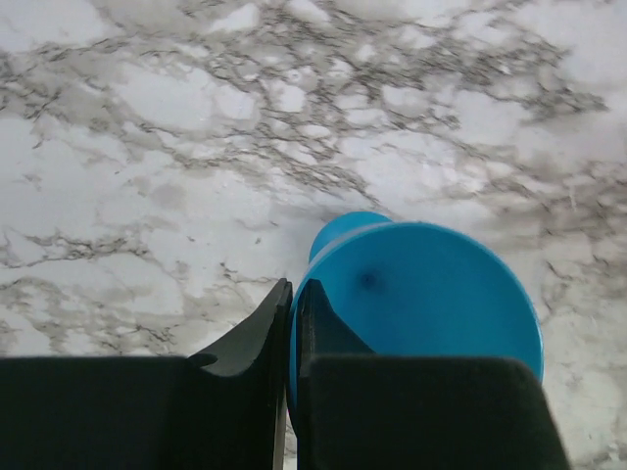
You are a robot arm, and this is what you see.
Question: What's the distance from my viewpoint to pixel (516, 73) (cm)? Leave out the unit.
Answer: 30.3

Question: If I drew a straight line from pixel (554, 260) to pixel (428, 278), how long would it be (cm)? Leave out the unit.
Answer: 21.5

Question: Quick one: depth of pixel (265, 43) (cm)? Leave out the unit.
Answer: 29.8

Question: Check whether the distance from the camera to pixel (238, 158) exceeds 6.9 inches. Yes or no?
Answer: yes

